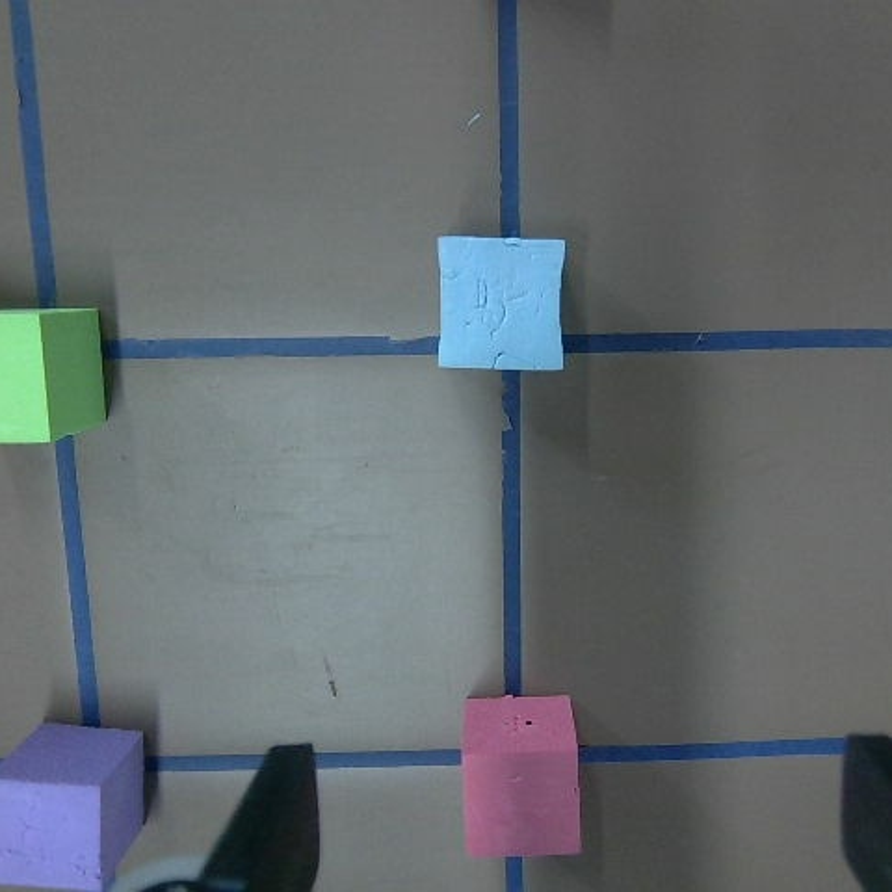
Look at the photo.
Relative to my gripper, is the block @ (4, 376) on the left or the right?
left

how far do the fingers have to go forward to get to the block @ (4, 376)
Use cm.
23.7 cm

